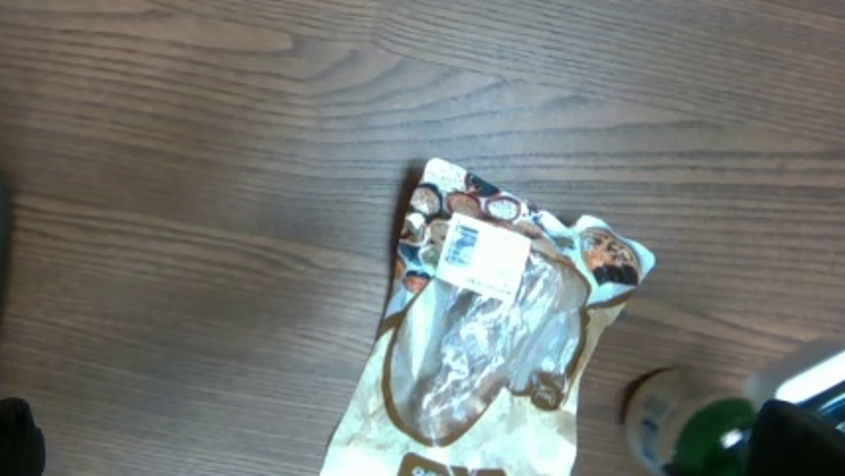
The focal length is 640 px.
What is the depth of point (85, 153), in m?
0.380
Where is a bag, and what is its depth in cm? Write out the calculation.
Position in the image: (451, 455)
Edge pixels: (380, 337), (574, 402)
Span in the image = √((574 − 380)² + (402 − 337)²) = 205 px
Real span ≈ 12.8 cm
Distance = focal length × real span ÷ span in the image = 640 × 12.8 ÷ 205 = 40.0 cm
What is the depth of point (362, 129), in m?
0.391
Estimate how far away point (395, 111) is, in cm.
39.2
